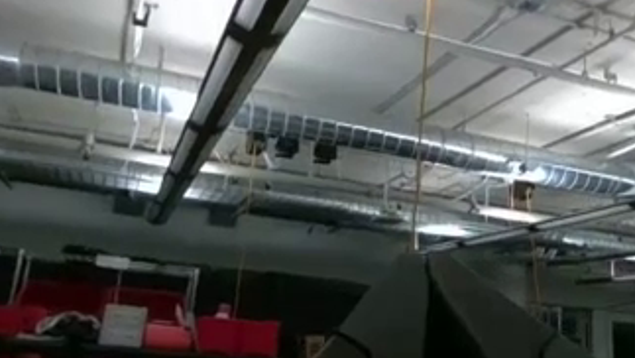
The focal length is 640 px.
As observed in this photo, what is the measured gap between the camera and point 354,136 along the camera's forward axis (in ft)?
13.785

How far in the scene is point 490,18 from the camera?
3.274 metres

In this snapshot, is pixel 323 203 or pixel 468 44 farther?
pixel 323 203

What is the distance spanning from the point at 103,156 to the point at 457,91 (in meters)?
2.716

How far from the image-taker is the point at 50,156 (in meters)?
4.972

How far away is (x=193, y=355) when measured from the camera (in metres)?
2.287

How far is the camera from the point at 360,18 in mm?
3345

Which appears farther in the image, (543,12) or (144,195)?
(144,195)

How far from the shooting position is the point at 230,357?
7.584 feet

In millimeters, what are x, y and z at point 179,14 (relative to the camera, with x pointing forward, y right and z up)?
(3505, -744, 896)

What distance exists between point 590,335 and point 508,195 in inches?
50.75

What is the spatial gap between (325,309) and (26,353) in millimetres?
3103

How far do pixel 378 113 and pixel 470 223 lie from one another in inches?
61.18

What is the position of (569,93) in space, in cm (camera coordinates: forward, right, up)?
(392.6, 160.0, 54.3)

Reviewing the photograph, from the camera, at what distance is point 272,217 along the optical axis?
215.60 inches

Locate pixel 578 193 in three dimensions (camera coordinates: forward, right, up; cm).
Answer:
(481.2, 203.5, -11.5)

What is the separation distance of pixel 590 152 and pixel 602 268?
1074 millimetres

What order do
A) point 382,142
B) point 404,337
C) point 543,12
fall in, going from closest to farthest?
point 404,337, point 543,12, point 382,142

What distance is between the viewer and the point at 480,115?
436.8cm

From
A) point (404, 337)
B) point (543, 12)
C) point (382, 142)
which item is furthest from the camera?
point (382, 142)

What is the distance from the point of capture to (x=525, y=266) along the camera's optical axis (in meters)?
5.253

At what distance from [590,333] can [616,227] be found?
915 mm

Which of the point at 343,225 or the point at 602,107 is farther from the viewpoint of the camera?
the point at 343,225
